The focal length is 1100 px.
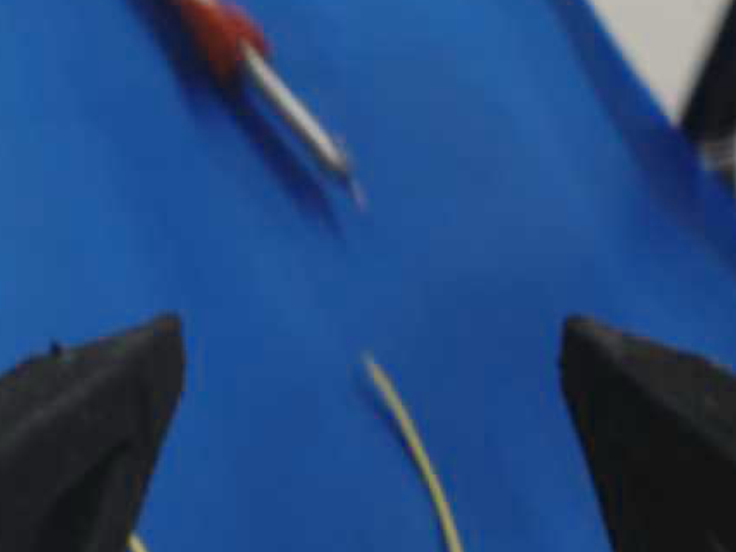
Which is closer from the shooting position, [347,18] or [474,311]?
[474,311]

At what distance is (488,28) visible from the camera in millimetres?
463

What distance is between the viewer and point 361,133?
41.5 centimetres

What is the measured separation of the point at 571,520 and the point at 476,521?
0.030 metres

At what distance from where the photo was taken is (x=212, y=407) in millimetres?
356

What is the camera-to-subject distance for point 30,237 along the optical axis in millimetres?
386

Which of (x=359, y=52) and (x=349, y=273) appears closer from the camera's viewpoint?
(x=349, y=273)

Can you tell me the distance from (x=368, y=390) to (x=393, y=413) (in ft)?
0.038

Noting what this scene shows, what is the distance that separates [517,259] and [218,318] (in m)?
0.110

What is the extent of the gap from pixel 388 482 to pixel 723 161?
19.7 cm

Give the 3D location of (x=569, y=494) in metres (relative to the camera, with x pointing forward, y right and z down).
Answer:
(0.348, 0.064, 0.069)

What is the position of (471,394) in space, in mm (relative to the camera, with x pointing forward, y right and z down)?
(365, 34, 39)

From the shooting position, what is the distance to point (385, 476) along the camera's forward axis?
34.6cm

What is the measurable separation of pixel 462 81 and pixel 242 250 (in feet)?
0.391

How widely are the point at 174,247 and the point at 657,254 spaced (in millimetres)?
177

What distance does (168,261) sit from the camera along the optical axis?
383 millimetres

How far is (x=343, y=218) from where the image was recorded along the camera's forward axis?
401 millimetres

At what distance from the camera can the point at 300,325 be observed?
37.5cm

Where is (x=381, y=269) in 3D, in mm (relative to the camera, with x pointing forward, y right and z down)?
(390, 5, -2)

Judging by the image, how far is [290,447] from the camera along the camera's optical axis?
34.9cm

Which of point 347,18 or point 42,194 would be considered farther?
point 347,18
